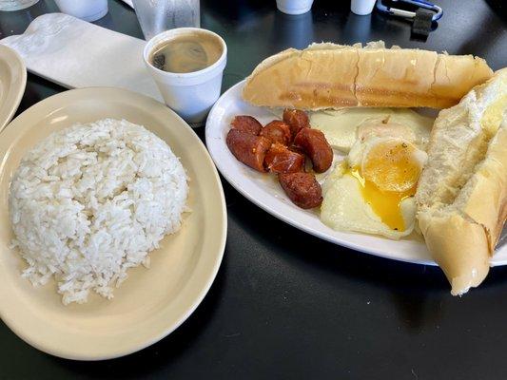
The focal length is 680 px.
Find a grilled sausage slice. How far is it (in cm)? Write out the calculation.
Location: (315, 148)
Edge pixels: (302, 129), (328, 168)
Size in the image = √((328 - 302)² + (168 - 129)²) = 47 px
True size ≈ 3.9 cm
Distance = focal length × true size / size in the image = 680 × 3.9 / 47 = 56.4 cm
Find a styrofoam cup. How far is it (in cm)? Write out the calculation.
Location: (188, 84)
Edge pixels: (168, 30), (204, 120)
Size in the image = √((204 - 168)² + (120 - 30)²) = 97 px
True size ≈ 8.0 cm
Distance = focal length × true size / size in the image = 680 × 8.0 / 97 = 56.1 cm
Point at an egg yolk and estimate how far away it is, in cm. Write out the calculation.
Location: (388, 180)
Edge pixels: (387, 225), (389, 142)
Size in the image = √((389 - 387)² + (225 - 142)²) = 83 px
True size ≈ 6.6 cm
Distance = focal length × true size / size in the image = 680 × 6.6 / 83 = 54.1 cm
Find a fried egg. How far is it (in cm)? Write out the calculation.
Location: (370, 125)
Edge pixels: (310, 123), (432, 124)
Size in the image = √((432 - 310)² + (124 - 123)²) = 122 px
True size ≈ 10.6 cm
Distance = focal length × true size / size in the image = 680 × 10.6 / 122 = 59.1 cm
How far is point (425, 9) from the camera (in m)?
0.705
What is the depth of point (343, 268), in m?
0.508
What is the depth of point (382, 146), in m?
0.552
